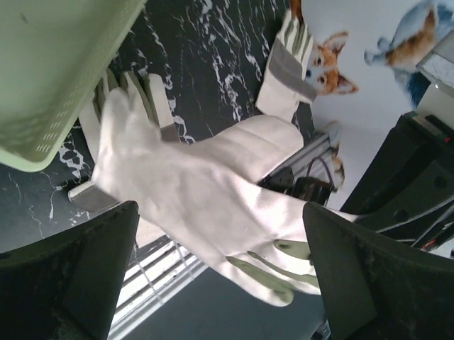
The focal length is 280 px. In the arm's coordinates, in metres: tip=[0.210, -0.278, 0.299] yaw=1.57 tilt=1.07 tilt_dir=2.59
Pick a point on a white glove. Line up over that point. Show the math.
White glove: at (194, 190)
Spot straight below the gripper: (70, 182)
Error right in the picture ≈ 0.039 m
Error up in the picture ≈ 0.002 m
Picture right, in the arm's axes = (cos(yaw), sin(yaw)) = (cos(1.57), sin(1.57)) = (0.001, 1.000)
Picture up, in the arm's axes = (-sin(yaw), cos(yaw)) = (-1.000, 0.001)
Move = error right · picture right + error up · picture up = 0.039 · (0.001, 1.000) + 0.002 · (-1.000, 0.001) = (-0.002, 0.039) m
Goal = tip + move = (0.210, -0.278) + (-0.002, 0.039) = (0.208, -0.239) m
Distance to move = √((-0.002)² + 0.039²) = 0.039 m
Lined up already (within 0.02 m)? 0.039 ≥ 0.02, so no
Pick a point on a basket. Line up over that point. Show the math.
Basket: at (59, 44)
Spot straight below the gripper: (70, 182)
Error right in the picture ≈ -0.013 m
Error up in the picture ≈ 0.170 m
Picture right, in the arm's axes = (cos(yaw), sin(yaw)) = (cos(1.57), sin(1.57)) = (0.001, 1.000)
Picture up, in the arm's axes = (-sin(yaw), cos(yaw)) = (-1.000, 0.001)
Move = error right · picture right + error up · picture up = -0.013 · (0.001, 1.000) + 0.170 · (-1.000, 0.001) = (-0.170, -0.013) m
Goal = tip + move = (0.210, -0.278) + (-0.170, -0.013) = (0.040, -0.291) m
Distance to move = √((-0.170)² + (-0.013)²) = 0.170 m
Lined up already (within 0.02 m)? 0.170 ≥ 0.02, so no
